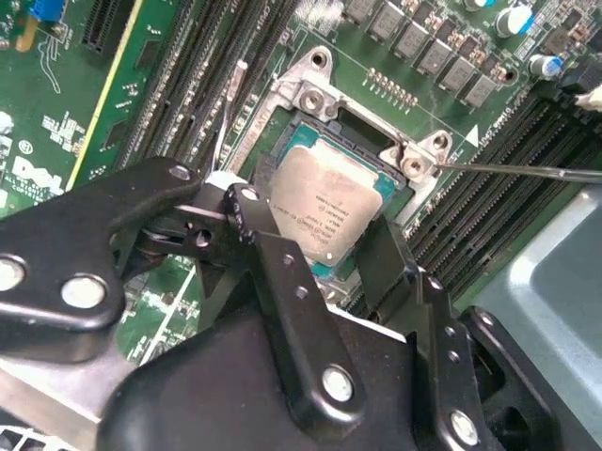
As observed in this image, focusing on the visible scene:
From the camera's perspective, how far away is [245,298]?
0.09 meters

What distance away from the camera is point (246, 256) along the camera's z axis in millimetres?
92

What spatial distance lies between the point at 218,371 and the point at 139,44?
0.10m

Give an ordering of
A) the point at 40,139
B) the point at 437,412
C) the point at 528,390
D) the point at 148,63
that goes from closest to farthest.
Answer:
1. the point at 437,412
2. the point at 528,390
3. the point at 148,63
4. the point at 40,139

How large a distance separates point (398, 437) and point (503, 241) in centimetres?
12.8

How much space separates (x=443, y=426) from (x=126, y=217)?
0.239 ft

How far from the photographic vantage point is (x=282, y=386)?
2.49 inches

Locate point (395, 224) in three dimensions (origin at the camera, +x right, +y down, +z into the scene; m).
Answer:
(0.039, 0.000, 0.150)

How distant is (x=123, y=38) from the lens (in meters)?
0.10

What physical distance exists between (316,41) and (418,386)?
11.5 cm

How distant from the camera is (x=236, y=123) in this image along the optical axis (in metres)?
0.14

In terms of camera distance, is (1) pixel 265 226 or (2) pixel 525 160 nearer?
(1) pixel 265 226

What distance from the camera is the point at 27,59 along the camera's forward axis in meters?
0.14

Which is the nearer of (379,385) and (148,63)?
(379,385)

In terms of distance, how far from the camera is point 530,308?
0.501 ft

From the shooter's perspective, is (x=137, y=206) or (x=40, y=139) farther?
(x=40, y=139)

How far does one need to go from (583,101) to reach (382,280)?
0.09m

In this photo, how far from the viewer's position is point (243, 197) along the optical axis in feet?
0.35

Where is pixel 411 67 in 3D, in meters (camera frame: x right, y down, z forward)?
(0.041, -0.057, 0.136)

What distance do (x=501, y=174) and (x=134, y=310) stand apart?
0.18 metres

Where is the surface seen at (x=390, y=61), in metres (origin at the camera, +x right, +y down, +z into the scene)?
(0.033, -0.059, 0.135)

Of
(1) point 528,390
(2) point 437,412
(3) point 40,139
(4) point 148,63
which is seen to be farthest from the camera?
(3) point 40,139

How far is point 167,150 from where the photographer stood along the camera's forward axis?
147mm
